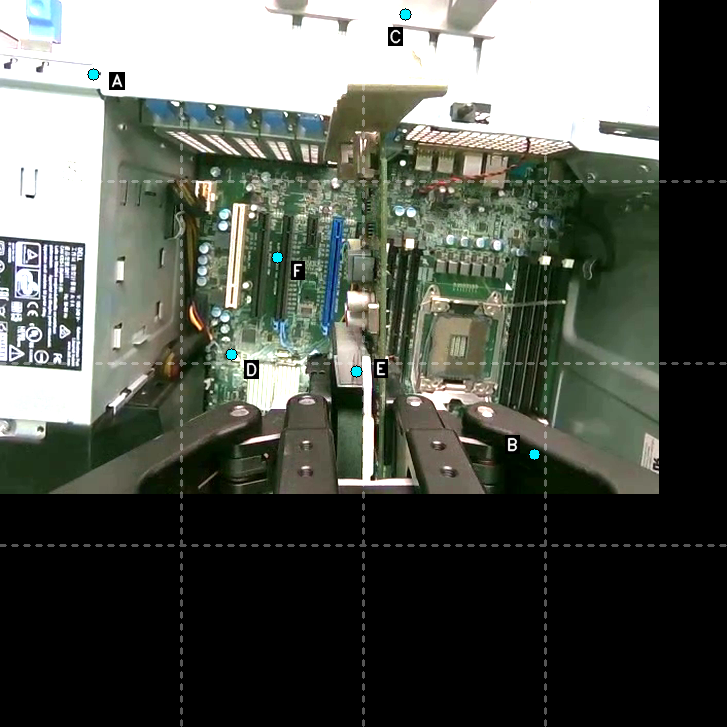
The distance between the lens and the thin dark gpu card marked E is 13 cm.
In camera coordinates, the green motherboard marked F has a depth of 34 cm.
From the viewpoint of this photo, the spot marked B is 9 cm away.
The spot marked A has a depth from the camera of 19 cm.
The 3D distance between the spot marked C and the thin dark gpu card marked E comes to 33 cm.
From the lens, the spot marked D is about 35 cm away.
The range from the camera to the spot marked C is 35 cm.
